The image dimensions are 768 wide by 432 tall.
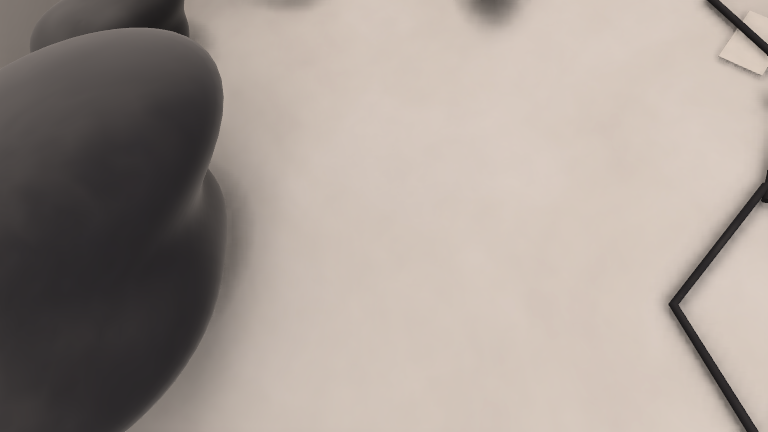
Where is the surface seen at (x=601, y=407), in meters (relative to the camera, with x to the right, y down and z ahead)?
(0.229, 0.202, 0.532)

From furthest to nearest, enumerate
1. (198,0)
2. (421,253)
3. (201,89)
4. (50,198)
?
(198,0) → (421,253) → (201,89) → (50,198)

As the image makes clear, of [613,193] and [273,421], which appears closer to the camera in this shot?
[273,421]

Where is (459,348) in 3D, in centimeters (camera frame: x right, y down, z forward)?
(8.5, 15.0, 57.0)

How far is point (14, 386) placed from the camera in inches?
17.69

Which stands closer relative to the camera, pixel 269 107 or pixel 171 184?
pixel 171 184

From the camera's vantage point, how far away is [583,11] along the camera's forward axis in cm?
75.1

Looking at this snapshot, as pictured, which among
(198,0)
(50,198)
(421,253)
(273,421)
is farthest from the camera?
(198,0)

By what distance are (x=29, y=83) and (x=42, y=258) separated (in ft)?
0.66

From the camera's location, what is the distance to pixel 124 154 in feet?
1.50

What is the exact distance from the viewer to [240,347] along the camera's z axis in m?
0.59

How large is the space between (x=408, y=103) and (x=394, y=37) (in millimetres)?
124

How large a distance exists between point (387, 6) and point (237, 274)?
0.47 metres

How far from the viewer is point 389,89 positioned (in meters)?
0.72

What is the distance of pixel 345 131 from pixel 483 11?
0.950ft

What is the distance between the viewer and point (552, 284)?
1.935ft

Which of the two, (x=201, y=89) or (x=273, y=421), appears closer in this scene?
(x=201, y=89)

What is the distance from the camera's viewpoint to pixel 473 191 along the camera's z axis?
0.65m

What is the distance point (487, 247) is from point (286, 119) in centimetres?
33.5

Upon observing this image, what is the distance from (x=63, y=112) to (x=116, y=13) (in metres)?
0.27

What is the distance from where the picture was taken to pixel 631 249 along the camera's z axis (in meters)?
0.60

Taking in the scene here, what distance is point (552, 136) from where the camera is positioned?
670 millimetres

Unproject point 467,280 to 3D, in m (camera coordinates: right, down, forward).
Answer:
(0.099, 0.077, 0.601)
